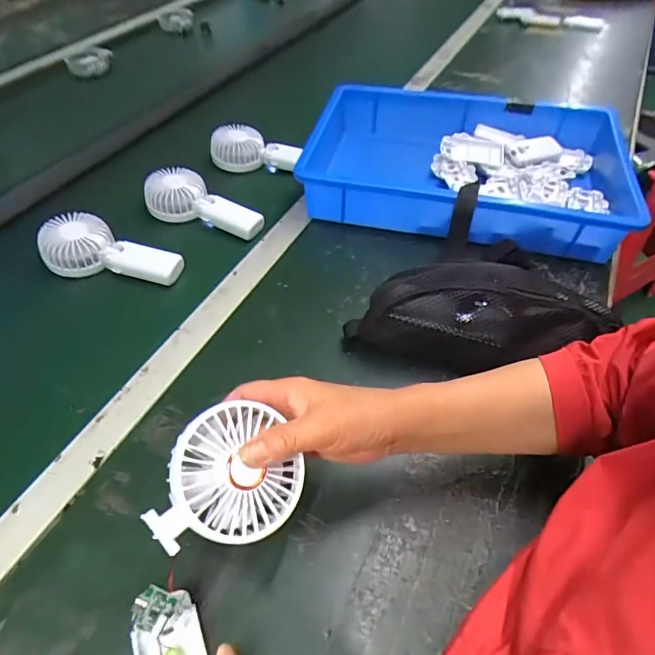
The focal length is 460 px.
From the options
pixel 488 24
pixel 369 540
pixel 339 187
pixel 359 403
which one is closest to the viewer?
pixel 359 403

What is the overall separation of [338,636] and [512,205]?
47.1cm

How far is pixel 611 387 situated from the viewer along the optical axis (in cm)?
32.9

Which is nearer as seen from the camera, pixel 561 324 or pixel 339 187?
pixel 561 324

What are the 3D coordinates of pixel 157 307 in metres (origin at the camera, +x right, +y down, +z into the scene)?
(-0.249, -0.029, 0.677)

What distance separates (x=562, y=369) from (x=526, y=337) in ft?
0.340

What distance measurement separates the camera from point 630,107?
55.91 inches

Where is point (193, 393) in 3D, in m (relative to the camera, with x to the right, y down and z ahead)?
(-0.138, 0.068, 0.475)

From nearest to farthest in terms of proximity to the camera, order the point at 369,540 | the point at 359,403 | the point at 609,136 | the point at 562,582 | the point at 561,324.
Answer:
the point at 562,582 → the point at 359,403 → the point at 369,540 → the point at 561,324 → the point at 609,136

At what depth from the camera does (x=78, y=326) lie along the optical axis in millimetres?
699

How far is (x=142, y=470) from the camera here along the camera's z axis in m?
0.423

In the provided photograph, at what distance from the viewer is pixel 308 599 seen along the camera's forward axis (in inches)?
14.03

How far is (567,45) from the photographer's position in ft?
3.758

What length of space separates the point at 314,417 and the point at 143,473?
20.6cm

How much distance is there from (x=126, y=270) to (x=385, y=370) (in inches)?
14.18

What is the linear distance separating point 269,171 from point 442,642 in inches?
28.01

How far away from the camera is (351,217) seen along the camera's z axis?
0.643 meters

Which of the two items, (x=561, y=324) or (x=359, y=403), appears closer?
(x=359, y=403)

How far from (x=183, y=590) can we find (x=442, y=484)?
0.747 ft

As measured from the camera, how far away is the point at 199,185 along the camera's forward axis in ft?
2.296

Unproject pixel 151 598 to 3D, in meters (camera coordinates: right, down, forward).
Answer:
(-0.108, 0.166, 0.284)

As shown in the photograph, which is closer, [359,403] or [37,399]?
[359,403]

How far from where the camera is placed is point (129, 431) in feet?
1.480
